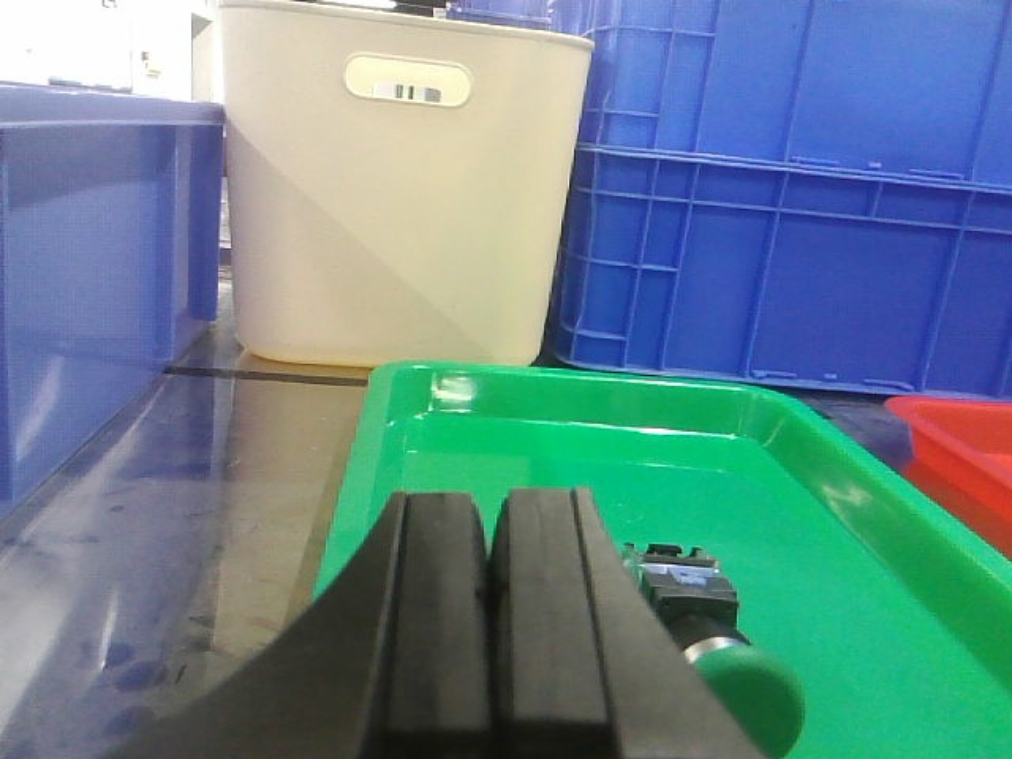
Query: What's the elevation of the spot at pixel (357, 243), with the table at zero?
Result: 9.0 cm
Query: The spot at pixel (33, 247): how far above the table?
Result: 10.6 cm
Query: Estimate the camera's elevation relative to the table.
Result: 17.2 cm
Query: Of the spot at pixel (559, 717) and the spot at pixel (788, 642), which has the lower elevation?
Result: the spot at pixel (788, 642)
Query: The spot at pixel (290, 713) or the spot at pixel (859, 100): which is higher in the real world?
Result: the spot at pixel (859, 100)
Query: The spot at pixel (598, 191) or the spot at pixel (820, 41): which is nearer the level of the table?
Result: the spot at pixel (598, 191)
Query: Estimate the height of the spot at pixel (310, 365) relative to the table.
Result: 0.0 cm
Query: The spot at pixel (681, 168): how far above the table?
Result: 15.8 cm
